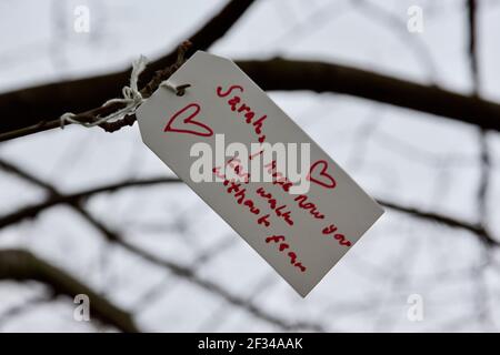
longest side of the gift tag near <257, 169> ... 5 inches
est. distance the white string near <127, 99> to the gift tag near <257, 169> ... 3 inches
